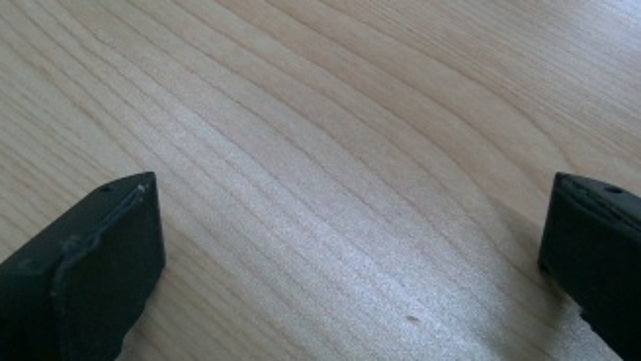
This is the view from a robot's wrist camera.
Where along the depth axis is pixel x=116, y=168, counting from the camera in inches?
around 4.3 inches
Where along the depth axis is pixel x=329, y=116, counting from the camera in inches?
around 4.6 inches
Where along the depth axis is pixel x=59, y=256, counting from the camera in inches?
around 2.2 inches
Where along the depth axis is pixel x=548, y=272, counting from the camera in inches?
around 3.9 inches
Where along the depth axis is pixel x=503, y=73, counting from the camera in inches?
around 4.9 inches
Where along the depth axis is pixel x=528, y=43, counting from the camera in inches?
around 5.1 inches
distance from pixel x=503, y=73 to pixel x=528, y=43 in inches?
around 0.6 inches
